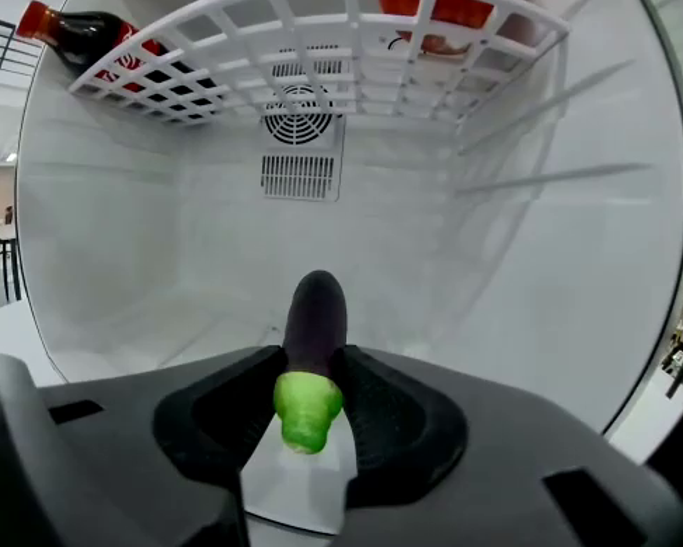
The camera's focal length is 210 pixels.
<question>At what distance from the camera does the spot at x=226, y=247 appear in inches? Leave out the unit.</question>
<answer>10.0</answer>
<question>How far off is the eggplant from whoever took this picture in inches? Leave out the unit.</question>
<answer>5.0</answer>
